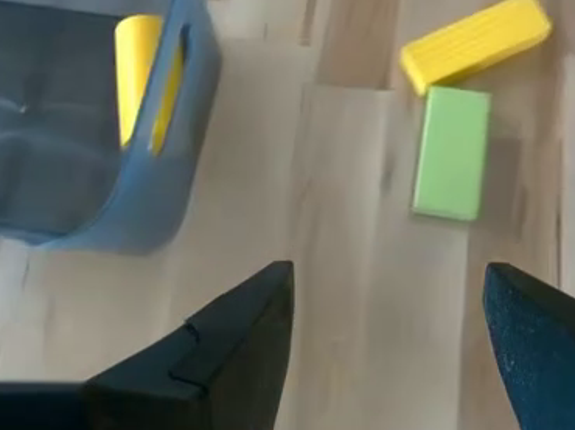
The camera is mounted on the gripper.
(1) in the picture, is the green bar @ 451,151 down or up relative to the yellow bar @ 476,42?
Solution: down
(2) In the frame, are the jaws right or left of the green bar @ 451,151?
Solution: left
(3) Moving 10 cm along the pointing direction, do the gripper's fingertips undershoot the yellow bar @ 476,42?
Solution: Yes
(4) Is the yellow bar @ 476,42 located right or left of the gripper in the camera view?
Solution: right
